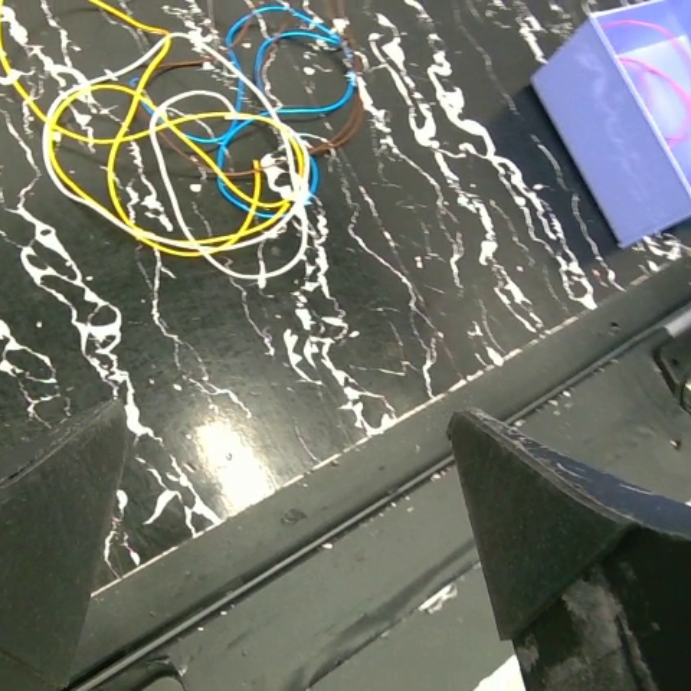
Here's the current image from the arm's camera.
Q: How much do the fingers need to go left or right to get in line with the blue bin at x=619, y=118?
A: 0.243 metres right
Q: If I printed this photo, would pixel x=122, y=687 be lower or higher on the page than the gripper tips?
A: lower
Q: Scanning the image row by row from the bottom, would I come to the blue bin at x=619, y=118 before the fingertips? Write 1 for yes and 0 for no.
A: 0
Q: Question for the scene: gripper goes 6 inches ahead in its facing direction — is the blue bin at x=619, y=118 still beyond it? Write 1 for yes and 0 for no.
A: 1
